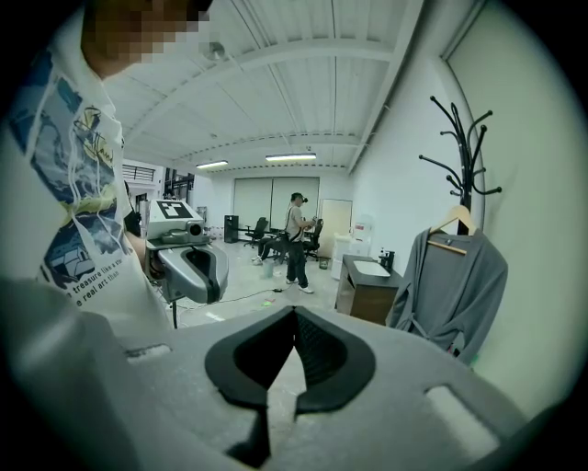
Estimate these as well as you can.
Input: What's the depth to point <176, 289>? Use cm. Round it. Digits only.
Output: 14
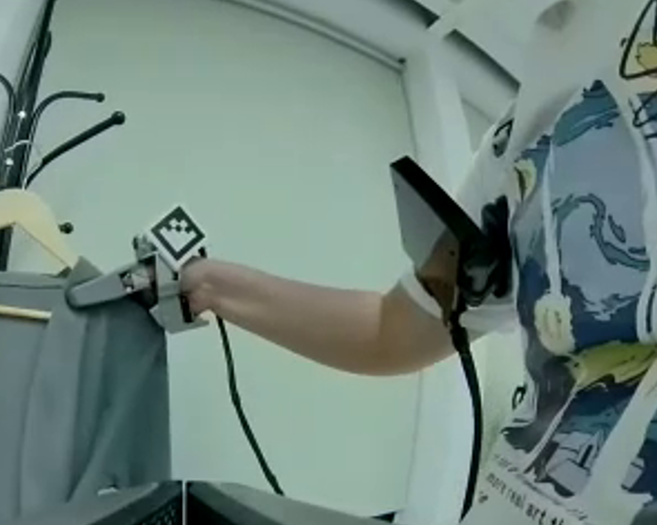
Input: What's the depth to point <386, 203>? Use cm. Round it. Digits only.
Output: 132
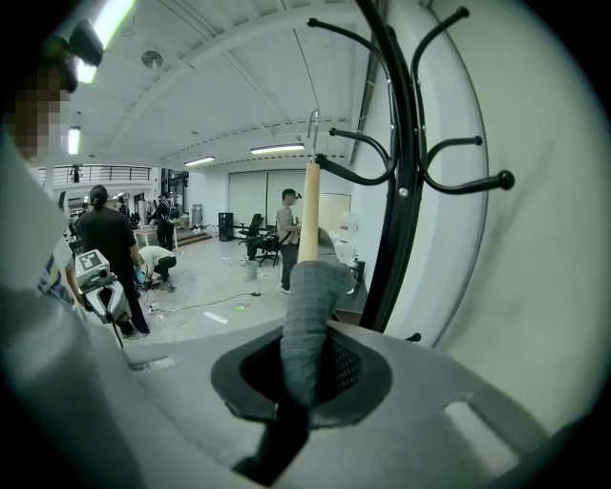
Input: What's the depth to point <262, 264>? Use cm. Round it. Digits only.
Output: 317
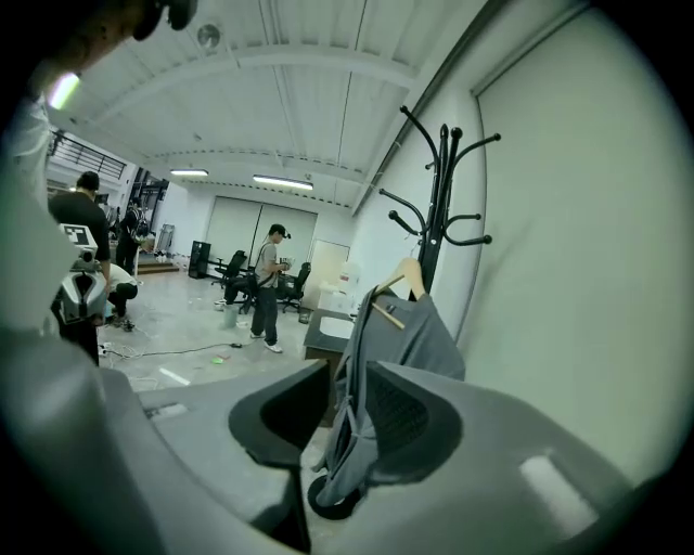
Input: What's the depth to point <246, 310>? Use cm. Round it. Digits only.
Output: 265
